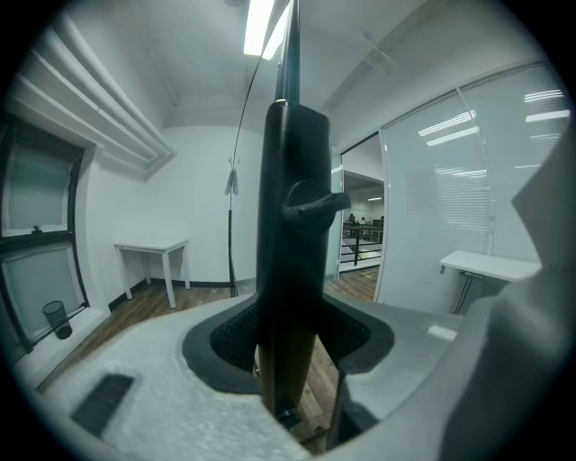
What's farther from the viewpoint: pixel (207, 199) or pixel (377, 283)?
pixel (207, 199)

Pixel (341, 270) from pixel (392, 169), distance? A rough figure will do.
2.1 m

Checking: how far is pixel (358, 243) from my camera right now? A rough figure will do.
2.9 m

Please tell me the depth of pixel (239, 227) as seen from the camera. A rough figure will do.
1.9 m

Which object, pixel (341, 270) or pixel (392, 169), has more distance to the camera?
pixel (341, 270)

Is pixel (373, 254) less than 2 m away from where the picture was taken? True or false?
false

